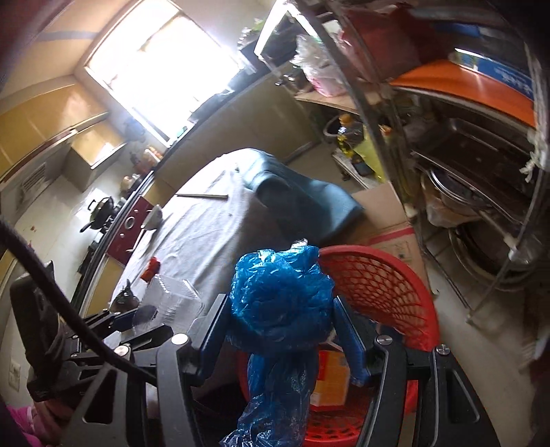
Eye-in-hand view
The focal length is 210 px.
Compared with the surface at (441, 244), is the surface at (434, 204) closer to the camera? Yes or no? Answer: Yes.
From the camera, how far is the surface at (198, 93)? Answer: Around 164.6 centimetres.
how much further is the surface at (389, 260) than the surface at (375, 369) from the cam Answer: Around 14.6 centimetres.
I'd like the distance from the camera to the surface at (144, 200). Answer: Around 130.0 centimetres.
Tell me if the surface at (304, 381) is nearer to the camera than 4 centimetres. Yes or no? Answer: No.
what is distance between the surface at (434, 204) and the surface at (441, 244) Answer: Around 27.9 centimetres.
